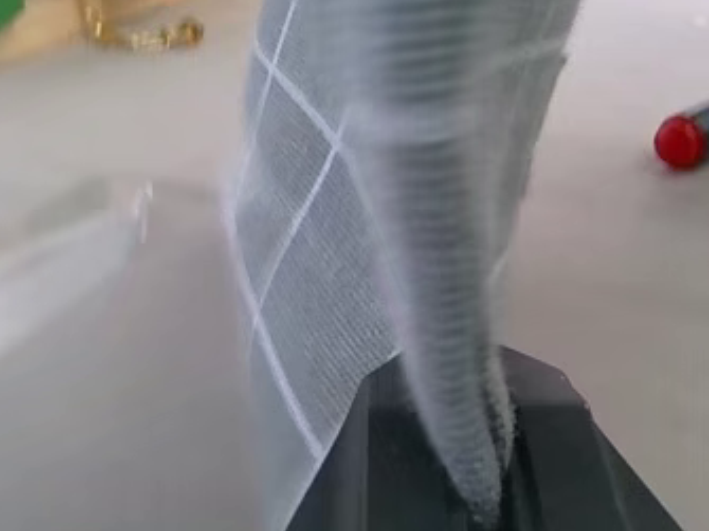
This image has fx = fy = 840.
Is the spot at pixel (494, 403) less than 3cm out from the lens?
No

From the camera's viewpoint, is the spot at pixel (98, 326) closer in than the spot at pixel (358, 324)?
No

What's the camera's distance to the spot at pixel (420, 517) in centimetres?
Approximately 6.1cm

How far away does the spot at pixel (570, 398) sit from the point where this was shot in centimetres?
Approximately 7.1cm

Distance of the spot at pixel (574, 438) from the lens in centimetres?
Approximately 6.7cm

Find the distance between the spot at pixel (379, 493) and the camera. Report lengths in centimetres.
Approximately 6.3cm

